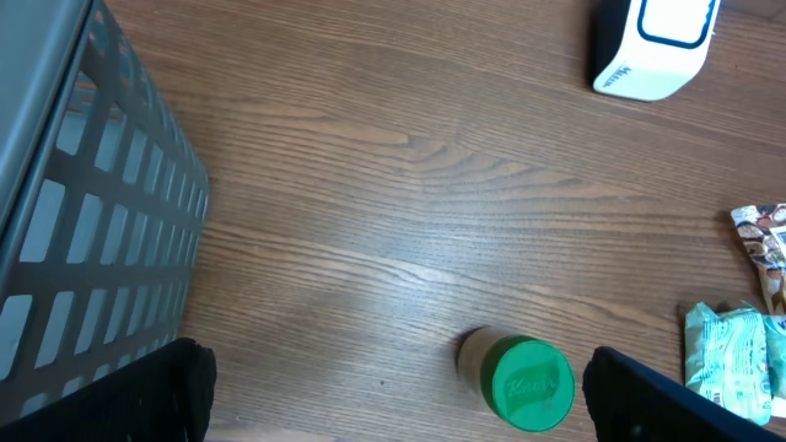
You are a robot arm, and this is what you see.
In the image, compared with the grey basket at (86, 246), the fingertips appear lower.
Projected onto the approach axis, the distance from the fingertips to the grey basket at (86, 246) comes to 5.8 cm.
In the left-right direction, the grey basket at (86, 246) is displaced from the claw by 11.5 cm left.
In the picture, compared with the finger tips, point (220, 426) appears lower.
